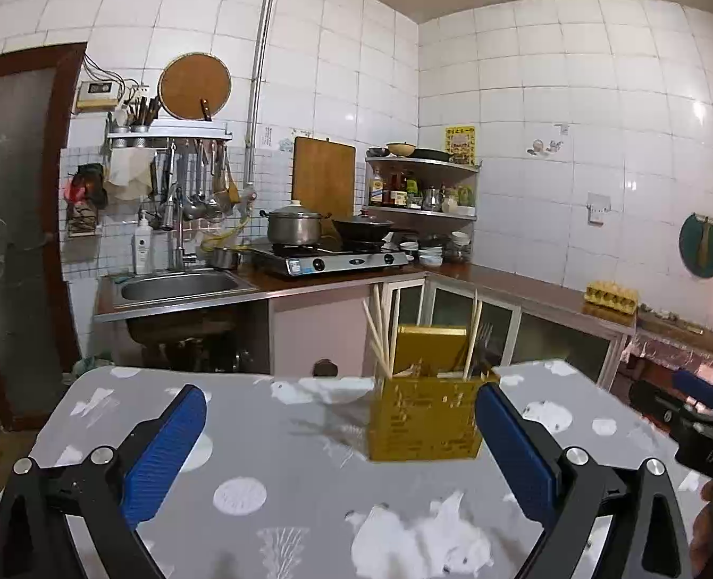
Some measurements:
Between the surface at (588, 193) and the surface at (271, 504), the object deeper in the scene is the surface at (588, 193).
The surface at (271, 504) and the surface at (407, 522) are 5.9 inches apart.
As the crow flies, the surface at (200, 210) to the surface at (352, 514) is 53.9 inches.
